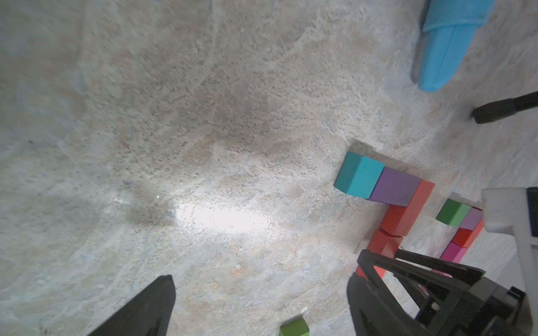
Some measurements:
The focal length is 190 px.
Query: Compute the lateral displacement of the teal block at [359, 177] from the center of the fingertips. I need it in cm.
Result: From here, 7.5 cm right.
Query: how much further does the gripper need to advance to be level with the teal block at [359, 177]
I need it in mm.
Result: 65 mm.
